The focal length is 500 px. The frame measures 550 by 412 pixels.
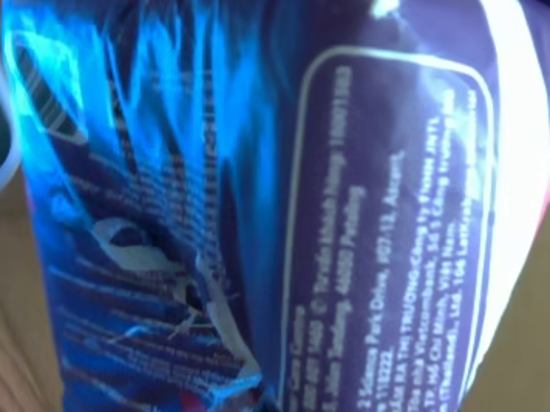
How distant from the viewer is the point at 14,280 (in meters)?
0.296

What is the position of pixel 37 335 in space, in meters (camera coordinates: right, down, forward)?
(-0.132, 0.073, 0.312)

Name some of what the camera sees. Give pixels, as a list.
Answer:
- purple packet (298,195)

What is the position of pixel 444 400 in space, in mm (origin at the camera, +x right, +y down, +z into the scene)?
(21, 24, 61)

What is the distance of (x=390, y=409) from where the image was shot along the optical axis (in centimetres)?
6.0

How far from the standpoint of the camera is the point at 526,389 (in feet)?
0.910

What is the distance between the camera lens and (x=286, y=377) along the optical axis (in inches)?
2.52

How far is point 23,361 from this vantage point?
0.301 m

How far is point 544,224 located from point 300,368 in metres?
0.213

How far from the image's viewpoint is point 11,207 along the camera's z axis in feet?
0.896

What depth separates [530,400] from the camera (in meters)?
0.280

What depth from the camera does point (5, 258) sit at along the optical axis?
0.949 ft
